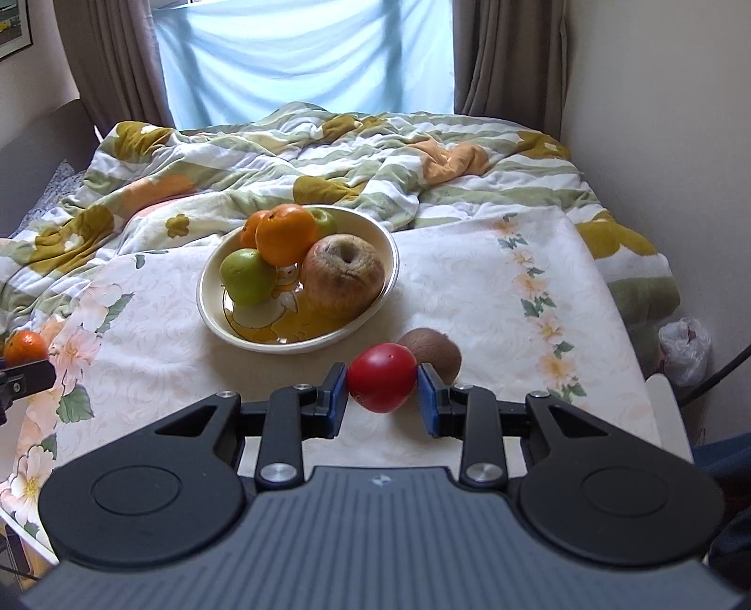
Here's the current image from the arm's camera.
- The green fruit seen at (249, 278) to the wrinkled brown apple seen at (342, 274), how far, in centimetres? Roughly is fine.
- 9 cm
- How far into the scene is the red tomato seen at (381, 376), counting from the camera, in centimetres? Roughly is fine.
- 13 cm
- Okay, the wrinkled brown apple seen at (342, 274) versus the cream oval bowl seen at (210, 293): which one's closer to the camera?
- the wrinkled brown apple
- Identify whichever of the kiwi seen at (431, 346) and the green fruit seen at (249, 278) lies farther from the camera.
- the green fruit
